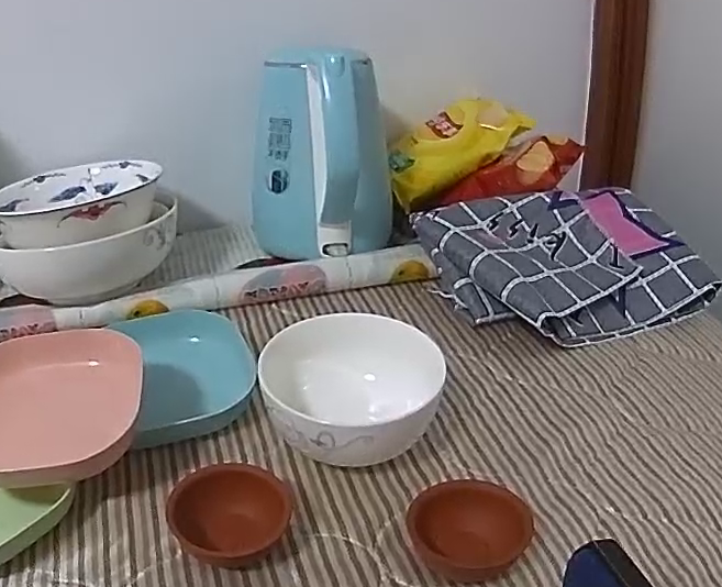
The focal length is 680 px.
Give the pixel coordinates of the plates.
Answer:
(42, 418)

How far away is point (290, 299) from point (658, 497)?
36.4 cm

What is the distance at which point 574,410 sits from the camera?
494 millimetres

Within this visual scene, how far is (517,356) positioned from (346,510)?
0.726ft

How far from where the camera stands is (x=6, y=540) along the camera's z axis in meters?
0.33

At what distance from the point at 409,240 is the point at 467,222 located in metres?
0.09

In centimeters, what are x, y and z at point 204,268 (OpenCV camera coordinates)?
(-15.9, -2.6, 68.0)

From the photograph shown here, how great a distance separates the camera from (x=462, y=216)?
64.3 cm

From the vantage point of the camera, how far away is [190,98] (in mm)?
699

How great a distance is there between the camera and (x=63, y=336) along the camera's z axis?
1.484ft

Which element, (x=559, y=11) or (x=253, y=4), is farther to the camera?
(x=559, y=11)

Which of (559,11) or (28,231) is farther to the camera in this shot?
(559,11)

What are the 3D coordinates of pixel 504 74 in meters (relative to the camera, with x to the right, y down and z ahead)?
(0.188, -0.280, 0.822)

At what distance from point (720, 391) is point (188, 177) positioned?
587mm

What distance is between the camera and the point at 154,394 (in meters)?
0.48

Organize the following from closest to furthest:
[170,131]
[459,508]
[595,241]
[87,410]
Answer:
[459,508] < [87,410] < [595,241] < [170,131]

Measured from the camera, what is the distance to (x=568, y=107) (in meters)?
0.88

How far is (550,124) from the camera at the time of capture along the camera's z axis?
34.54 inches
